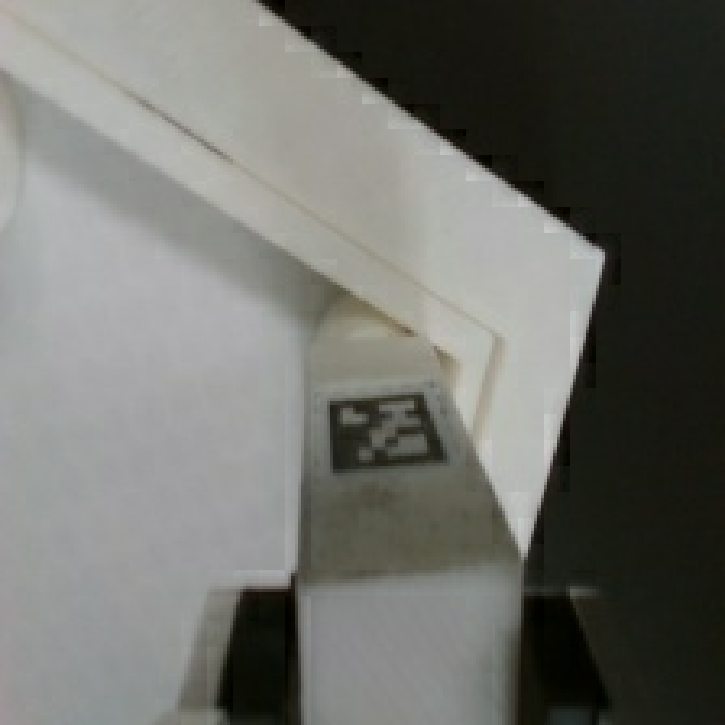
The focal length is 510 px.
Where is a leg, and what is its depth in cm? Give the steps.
Location: (396, 487)
Endpoints: (302, 521), (503, 521)
Span in the image = 503 - 302 = 201 px
Actual span ~ 2.7 cm
Depth = focal length * actual span / span in the image = 510 * 2.7 / 201 = 6.9 cm
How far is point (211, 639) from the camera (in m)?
0.074
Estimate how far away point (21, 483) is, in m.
0.151
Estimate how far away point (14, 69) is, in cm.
11.2
